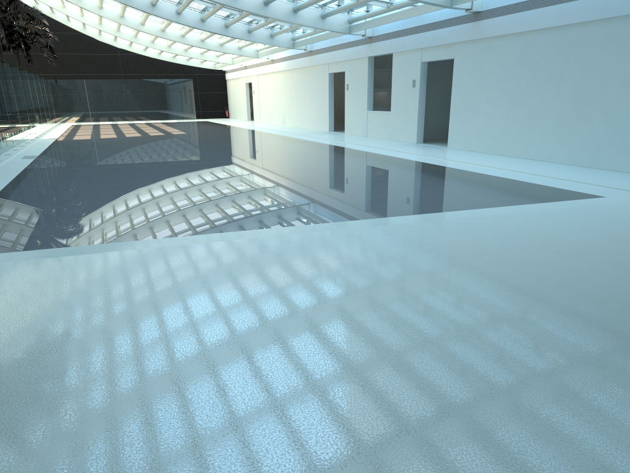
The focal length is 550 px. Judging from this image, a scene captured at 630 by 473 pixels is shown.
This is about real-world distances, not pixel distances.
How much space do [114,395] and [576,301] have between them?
10.4 feet

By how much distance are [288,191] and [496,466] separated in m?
7.50

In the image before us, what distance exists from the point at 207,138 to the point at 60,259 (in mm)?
17938

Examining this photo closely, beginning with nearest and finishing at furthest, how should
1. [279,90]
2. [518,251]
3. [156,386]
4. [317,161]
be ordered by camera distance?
[156,386]
[518,251]
[317,161]
[279,90]

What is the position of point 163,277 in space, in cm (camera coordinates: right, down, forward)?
(-128, 35, 463)

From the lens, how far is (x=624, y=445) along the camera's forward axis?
7.22 ft

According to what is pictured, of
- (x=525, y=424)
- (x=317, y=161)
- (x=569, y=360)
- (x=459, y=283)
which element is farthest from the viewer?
(x=317, y=161)

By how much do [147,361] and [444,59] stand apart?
14849mm

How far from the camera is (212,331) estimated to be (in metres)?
3.48

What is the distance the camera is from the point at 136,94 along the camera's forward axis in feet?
131

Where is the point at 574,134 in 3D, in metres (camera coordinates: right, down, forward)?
(5.30, -2.03, 11.74)

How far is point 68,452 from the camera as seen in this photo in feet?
7.27

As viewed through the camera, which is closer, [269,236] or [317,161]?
[269,236]

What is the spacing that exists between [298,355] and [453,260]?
2.38 metres

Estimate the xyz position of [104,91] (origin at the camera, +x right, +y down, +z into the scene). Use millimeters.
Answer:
(-14101, -9486, 39091)

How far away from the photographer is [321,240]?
229 inches

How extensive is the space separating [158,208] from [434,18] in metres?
11.4

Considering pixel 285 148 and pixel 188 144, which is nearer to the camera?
pixel 285 148

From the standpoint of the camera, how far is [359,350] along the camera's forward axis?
317 cm

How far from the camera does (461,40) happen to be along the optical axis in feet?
49.9

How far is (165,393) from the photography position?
2703 mm

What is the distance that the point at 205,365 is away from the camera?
300cm

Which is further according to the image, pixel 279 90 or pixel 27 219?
pixel 279 90
